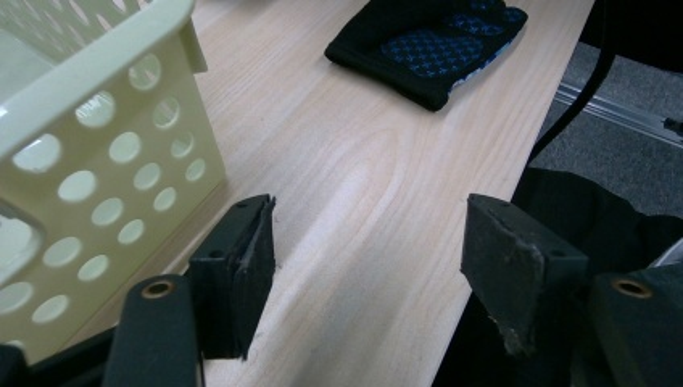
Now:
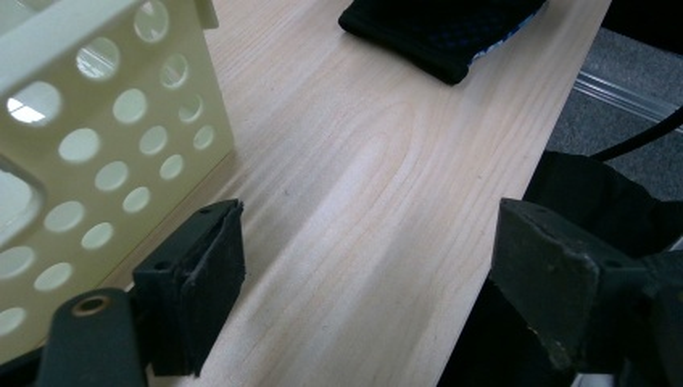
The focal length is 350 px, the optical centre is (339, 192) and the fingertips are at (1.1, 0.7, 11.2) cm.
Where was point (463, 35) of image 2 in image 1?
[442, 65]
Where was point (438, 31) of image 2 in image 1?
[419, 61]
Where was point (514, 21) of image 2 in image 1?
[491, 50]
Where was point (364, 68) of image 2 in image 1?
[350, 97]
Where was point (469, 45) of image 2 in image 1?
[448, 74]
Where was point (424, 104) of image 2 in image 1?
[407, 130]
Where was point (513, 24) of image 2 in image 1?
[489, 53]
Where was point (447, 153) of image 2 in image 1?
[429, 178]
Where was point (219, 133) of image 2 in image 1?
[211, 164]
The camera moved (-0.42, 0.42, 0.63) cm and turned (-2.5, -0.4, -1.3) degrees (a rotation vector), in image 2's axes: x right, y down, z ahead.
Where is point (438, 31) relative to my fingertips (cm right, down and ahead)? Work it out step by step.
Match in image 1: (419, 61)
Lens distortion: small
Corrected for the turn = (419, 61) rotated by (2.5, 0.4, 1.3) degrees = (426, 45)
Parallax in y = 45 − 31 = 14 px
Pixels from centre = 45 − 192 = -147 px
Depth = (focal length × move down − pixels from centre × move ahead) / parallax = (350 × 0.42 − (-147) × 0.63) / 14 = (147 − (-92.61)) / 14 = 239.61 / 14 = 17.1 cm
Right of the camera = (x − centre x) × depth / focal length = (438 − 339) × 17.1 / 350 = 4.8 cm
Down from the camera = (y − centre y) × depth / focal length = (31 − 192) × 17.1 / 350 = -7.9 cm
From the fingertips = (right, down, depth) − fingertips = (4.8, -7.9, 17.1) − (1.1, 0.7, 11.2) = (3.7, -8.6, 5.9) cm
Would closing now pinch that exact spot? no
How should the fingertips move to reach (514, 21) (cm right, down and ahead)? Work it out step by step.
Match in image 1: (491, 50)
Lens distortion: small
Corrected for the turn = (491, 50) rotated by (2.5, 0.4, 1.3) degrees = (500, 35)
Parallax in x = 500 − 514 = -14 px
Pixels from centre = 500 − 339 = 161 px
Depth = (focal length × move right − pixels from centre × move ahead) / parallax = (350 × (-0.42) − 161 × 0.63) / (-14) = (-147 − 101.43) / (-14) = -248.43 / (-14) = 17.7 cm
Right of the camera = (x − centre x) × depth / focal length = (514 − 339) × 17.7 / 350 = 8.8 cm
Down from the camera = (y − centre y) × depth / focal length = (21 − 192) × 17.7 / 350 = -8.6 cm
From the fingertips = (right, down, depth) − fingertips = (8.8, -8.6, 17.7) − (1.1, 0.7, 11.2) = (7.7, -9.3, 6.5) cm
Would closing now pinch that exact spot? no
